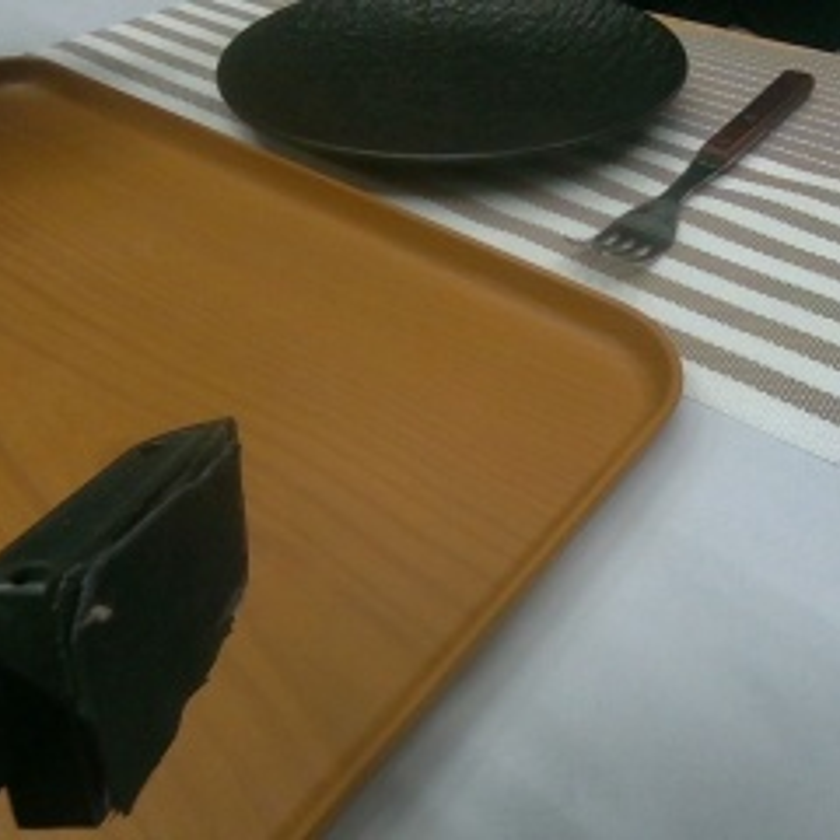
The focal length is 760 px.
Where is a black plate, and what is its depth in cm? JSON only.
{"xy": [390, 78], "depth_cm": 35.9}
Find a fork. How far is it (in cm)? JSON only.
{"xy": [635, 236], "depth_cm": 27.6}
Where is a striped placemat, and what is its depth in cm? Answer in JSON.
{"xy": [796, 281], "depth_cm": 26.0}
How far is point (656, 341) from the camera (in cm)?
22.0
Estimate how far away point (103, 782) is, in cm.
6.5
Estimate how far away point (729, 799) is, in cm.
14.7
